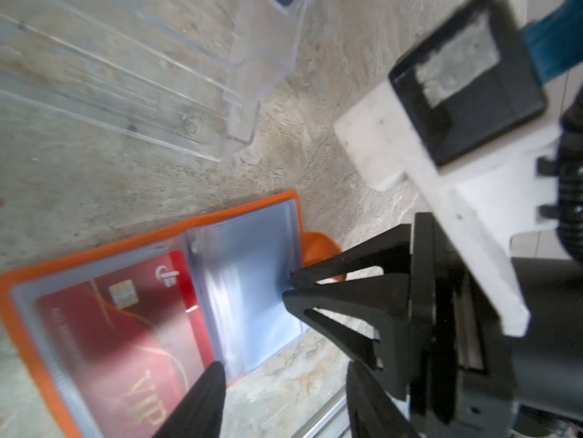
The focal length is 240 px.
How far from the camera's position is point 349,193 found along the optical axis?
7.99 inches

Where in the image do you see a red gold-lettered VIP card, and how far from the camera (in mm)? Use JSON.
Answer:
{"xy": [125, 334], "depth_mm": 113}

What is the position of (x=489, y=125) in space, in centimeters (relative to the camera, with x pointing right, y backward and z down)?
(5.4, -7.0, -2.4)

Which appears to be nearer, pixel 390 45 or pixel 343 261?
pixel 343 261

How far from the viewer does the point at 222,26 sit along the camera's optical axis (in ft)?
0.416

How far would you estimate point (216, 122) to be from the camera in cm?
13.0

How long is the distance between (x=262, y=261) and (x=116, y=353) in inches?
3.39

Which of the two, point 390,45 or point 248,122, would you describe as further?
point 390,45

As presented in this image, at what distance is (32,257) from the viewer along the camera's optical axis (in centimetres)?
9.2

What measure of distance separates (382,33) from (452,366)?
0.719 feet

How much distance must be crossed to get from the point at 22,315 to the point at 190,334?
69mm

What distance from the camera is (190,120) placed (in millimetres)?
122

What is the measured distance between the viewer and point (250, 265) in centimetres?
15.0

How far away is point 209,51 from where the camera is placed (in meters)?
0.125

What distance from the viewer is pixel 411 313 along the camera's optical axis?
0.312ft

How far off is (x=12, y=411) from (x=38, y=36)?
137 millimetres

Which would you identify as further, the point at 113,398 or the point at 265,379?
the point at 265,379

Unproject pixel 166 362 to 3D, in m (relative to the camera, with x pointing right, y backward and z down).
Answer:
(-0.068, -0.126, 0.072)
